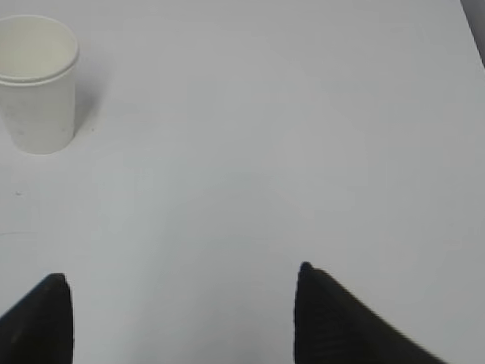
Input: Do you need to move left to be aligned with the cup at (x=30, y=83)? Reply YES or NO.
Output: YES.
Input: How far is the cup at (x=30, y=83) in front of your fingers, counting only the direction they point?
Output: ~244 mm.
